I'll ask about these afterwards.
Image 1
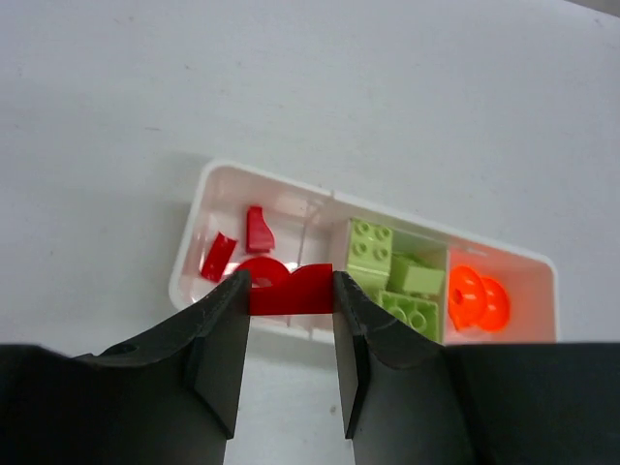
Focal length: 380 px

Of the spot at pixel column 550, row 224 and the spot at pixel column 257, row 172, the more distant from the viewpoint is the spot at pixel column 550, row 224.
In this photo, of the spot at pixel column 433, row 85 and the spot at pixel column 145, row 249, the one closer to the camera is the spot at pixel column 145, row 249.
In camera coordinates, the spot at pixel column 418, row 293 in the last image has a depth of 282 mm.
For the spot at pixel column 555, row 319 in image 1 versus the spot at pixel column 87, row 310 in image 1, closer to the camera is the spot at pixel column 87, row 310 in image 1.
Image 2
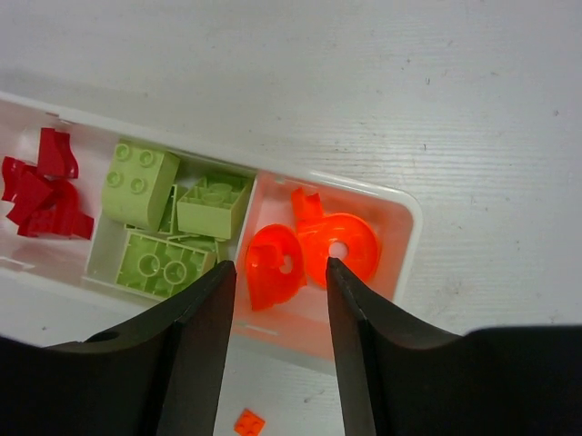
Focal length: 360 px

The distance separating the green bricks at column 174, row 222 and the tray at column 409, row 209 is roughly 134 mm.
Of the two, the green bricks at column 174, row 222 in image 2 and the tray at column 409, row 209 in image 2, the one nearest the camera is the tray.
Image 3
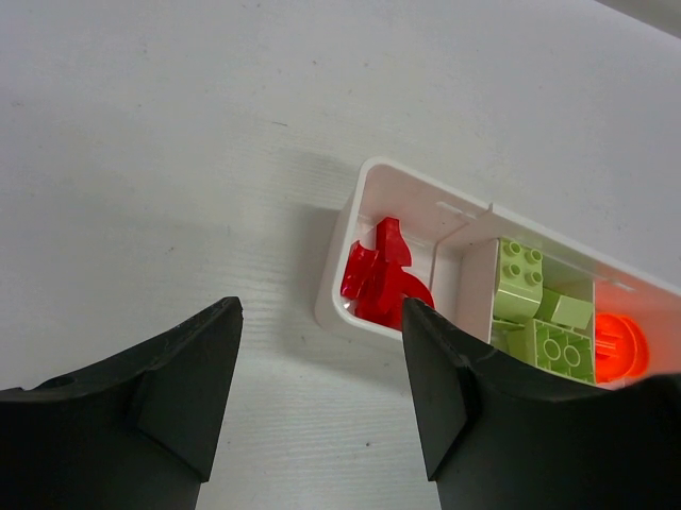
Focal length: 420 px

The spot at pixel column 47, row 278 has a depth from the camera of 211 mm.
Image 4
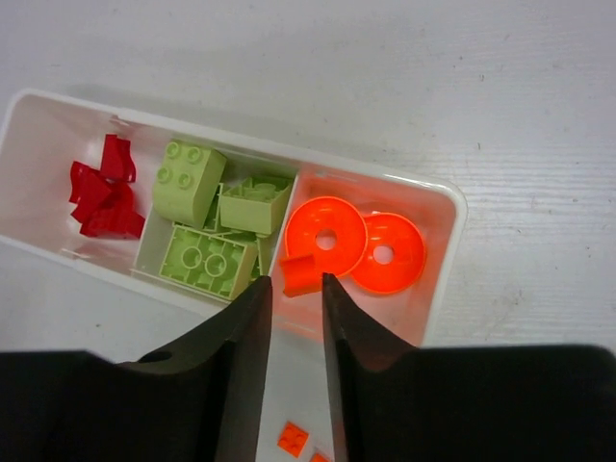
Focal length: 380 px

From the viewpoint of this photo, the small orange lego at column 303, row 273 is 148 mm away.
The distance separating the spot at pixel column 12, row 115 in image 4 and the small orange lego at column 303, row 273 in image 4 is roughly 230 mm.
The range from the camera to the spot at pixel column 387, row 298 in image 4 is 237 mm.
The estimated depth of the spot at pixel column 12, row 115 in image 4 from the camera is 241 mm.
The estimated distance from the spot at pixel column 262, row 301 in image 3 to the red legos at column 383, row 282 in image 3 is 74 mm.
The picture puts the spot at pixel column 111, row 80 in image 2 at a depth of 255 mm.
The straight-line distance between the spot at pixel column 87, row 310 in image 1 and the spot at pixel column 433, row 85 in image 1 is 380 mm.
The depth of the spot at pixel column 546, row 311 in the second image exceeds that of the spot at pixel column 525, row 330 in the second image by 197 mm.
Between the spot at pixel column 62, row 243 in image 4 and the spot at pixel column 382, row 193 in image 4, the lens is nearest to the spot at pixel column 382, row 193 in image 4.
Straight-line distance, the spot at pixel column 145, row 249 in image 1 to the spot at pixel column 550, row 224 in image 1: 402 mm.
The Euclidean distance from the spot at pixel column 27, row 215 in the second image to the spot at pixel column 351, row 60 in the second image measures 238 mm.
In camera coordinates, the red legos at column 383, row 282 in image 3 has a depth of 254 mm.
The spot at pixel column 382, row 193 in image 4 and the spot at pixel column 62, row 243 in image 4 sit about 241 mm from each other.
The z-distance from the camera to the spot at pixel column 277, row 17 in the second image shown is 247 mm.
